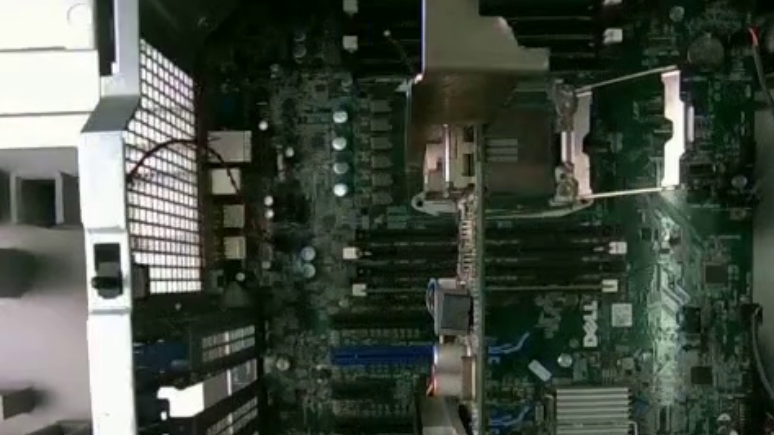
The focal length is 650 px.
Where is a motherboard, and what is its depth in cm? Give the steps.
Pixel: (611, 314)
Endpoints: (229, 280), (750, 256)
Span in pixels = sqrt((750 - 229)^2 + (280 - 256)^2) = 522 px
Physical span: about 29.7 cm
Distance from the camera = focal length * physical span / span in pixels = 650 * 29.7 / 522 = 37.0 cm
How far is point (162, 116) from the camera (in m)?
0.294
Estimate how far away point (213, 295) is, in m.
0.349
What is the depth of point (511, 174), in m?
0.366
